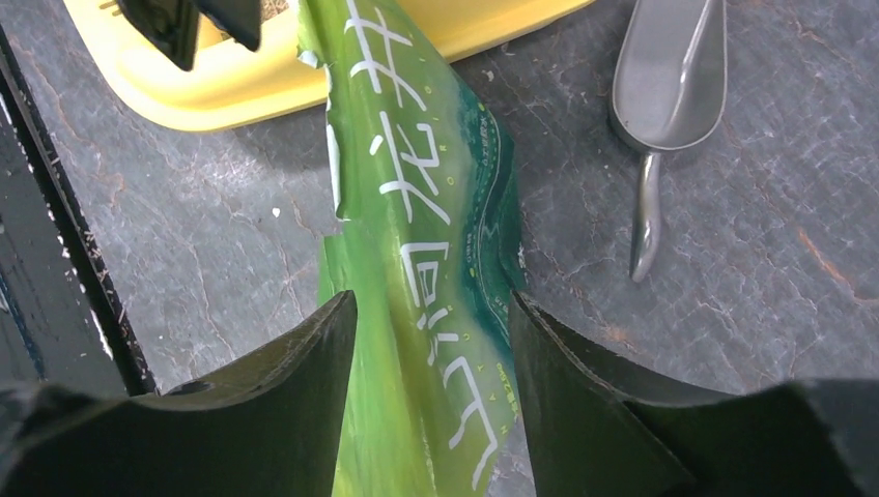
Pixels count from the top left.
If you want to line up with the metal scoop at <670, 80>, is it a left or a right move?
right

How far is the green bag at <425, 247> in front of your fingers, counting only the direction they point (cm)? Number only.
2.3

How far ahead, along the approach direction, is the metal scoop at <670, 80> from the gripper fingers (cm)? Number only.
24.1

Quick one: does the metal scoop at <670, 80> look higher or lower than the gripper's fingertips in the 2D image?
higher

